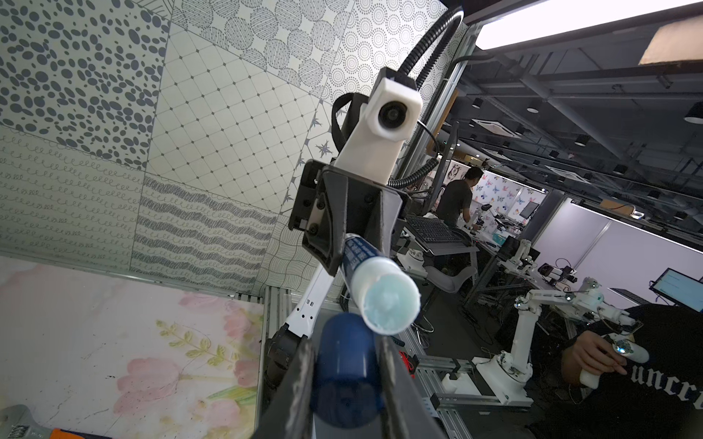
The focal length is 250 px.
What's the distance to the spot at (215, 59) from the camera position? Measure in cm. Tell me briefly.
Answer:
From the lens, the spot at (215, 59) is about 58.3 cm away.
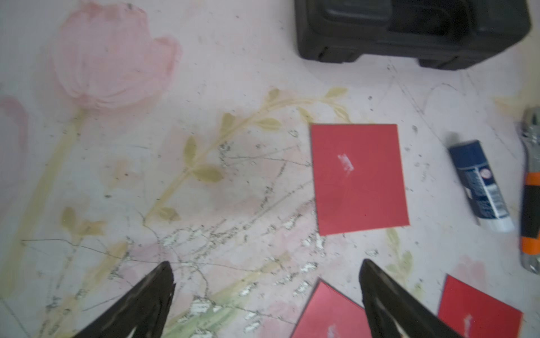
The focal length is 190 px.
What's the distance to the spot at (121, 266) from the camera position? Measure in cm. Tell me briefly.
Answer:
From the lens, the spot at (121, 266) is about 16.6 cm away.
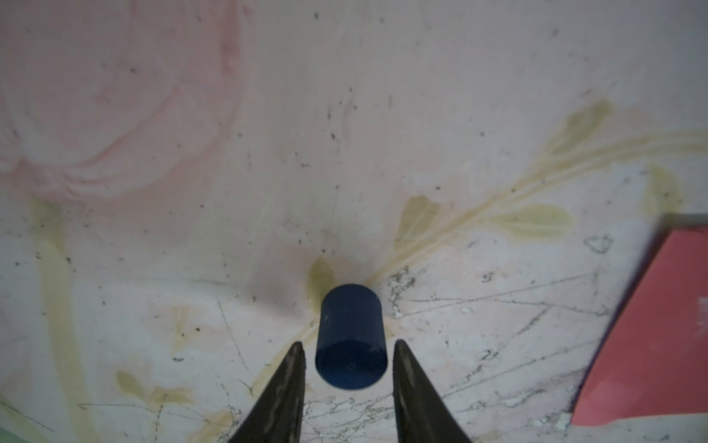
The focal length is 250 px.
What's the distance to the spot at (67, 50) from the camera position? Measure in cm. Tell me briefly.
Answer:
From the lens, the spot at (67, 50) is about 6.9 cm away.
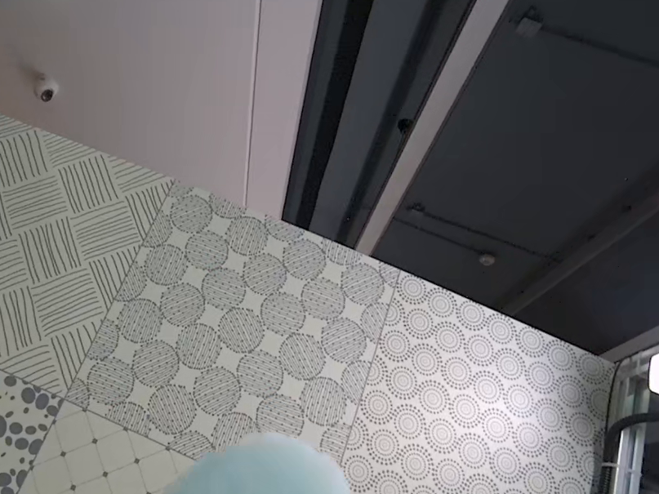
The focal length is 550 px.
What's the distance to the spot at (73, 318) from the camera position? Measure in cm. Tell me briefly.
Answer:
From the lens, the spot at (73, 318) is about 70.2 cm away.
